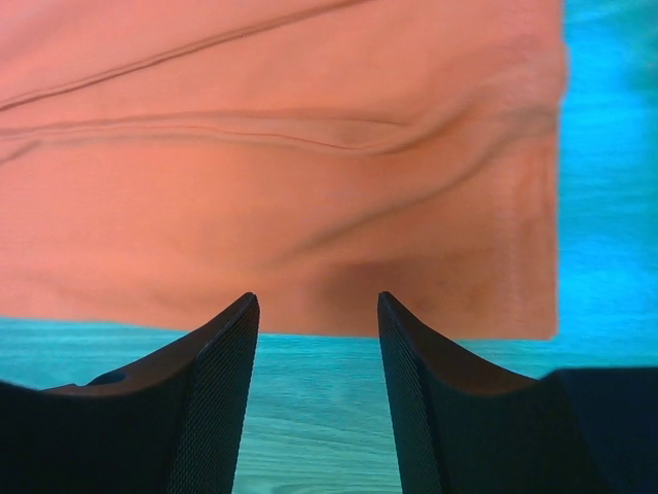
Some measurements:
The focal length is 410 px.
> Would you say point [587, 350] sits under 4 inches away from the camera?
no
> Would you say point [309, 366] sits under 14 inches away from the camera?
yes
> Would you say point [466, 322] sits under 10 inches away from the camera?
yes
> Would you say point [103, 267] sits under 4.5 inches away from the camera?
no
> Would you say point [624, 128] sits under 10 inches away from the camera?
yes
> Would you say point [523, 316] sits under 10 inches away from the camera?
yes
